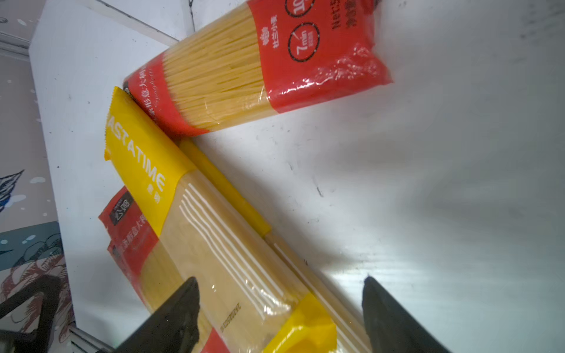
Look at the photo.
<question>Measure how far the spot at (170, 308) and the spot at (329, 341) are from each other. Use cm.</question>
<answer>Roughly 10.2 centimetres in a straight line.</answer>
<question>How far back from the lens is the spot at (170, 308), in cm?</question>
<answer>7.3 centimetres.</answer>
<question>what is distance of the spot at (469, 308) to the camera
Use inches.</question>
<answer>About 4.6 inches.</answer>
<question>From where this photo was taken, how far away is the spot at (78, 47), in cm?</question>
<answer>Roughly 36.6 centimetres from the viewpoint.</answer>
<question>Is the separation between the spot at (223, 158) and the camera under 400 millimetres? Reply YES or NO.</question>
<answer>YES</answer>
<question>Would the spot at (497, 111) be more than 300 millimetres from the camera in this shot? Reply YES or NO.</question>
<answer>NO</answer>
